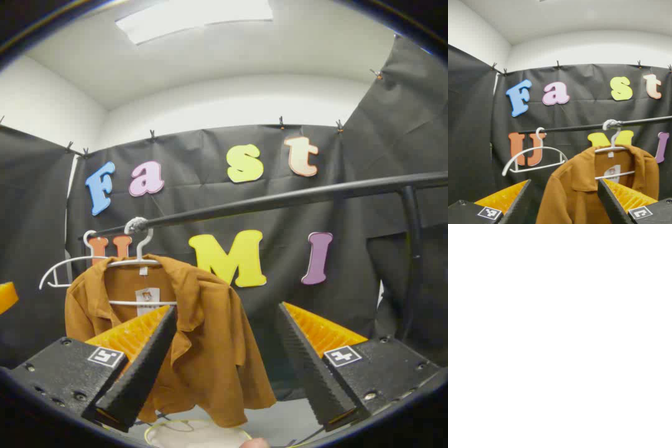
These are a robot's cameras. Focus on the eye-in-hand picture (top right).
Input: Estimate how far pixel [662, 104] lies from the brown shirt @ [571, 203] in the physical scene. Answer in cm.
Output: 96.5 cm.
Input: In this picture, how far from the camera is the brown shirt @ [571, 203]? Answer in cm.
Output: 28.5 cm.
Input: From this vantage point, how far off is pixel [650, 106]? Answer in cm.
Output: 81.9 cm.
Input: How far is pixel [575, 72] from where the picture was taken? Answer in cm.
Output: 112.3 cm.
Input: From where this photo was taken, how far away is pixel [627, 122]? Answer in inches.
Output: 13.1 in.
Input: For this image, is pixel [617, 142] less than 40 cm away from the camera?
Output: No.
